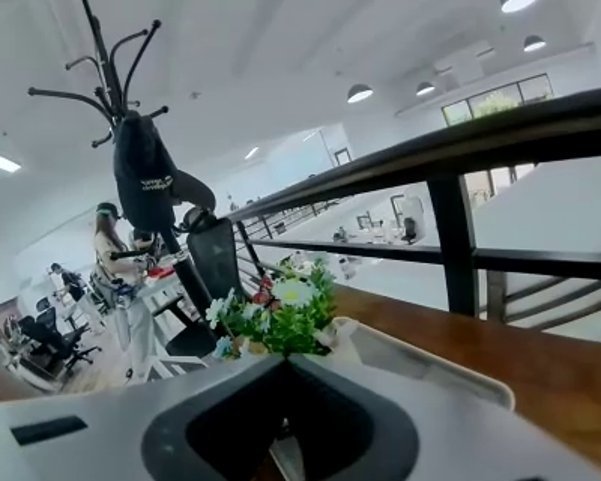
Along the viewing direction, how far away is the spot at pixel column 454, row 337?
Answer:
0.28 m.
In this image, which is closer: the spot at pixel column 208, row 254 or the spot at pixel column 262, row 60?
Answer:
The spot at pixel column 208, row 254.
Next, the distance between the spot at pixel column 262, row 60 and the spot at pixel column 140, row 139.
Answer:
4.03 m.
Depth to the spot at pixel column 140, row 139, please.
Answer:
0.39 m.
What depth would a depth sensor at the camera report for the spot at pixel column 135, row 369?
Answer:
1.59 m.
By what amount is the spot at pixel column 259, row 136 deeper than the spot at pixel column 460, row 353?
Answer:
3.69 m.
